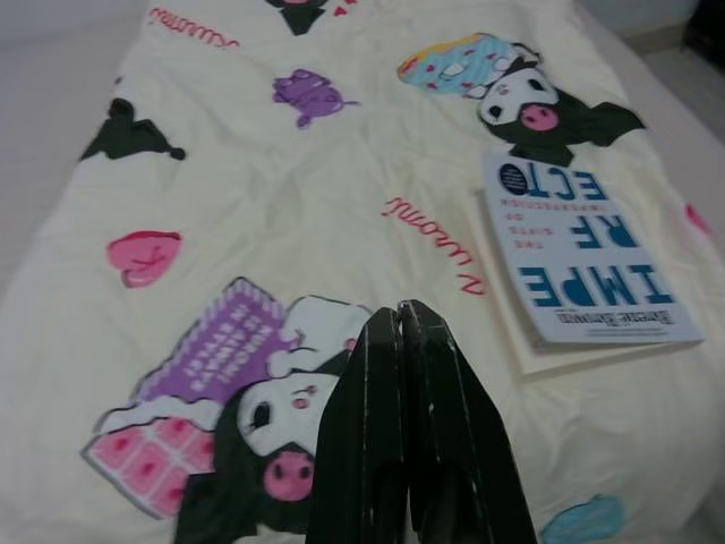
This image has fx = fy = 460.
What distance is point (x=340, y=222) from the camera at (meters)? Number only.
0.47

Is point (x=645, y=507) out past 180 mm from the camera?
yes

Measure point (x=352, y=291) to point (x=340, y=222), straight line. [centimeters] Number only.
8

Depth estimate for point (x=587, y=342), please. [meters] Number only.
0.35

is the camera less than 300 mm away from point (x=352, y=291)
no

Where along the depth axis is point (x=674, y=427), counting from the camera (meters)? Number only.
0.39

